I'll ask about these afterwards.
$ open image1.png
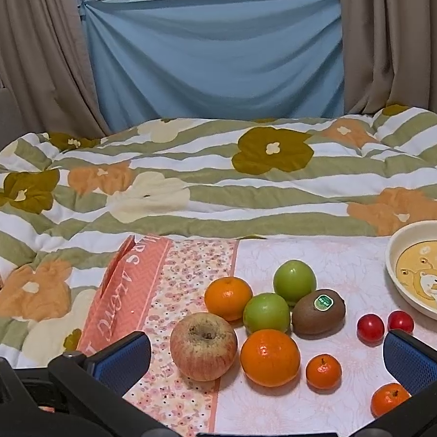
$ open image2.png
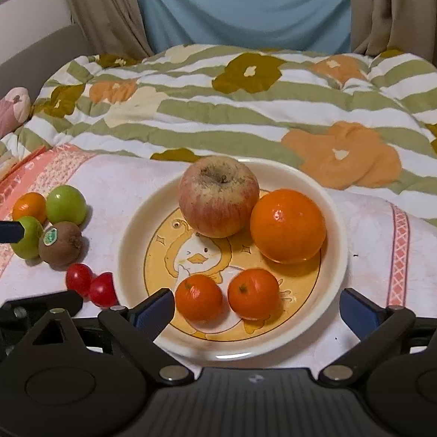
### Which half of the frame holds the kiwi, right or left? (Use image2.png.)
left

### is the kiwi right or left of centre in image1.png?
right

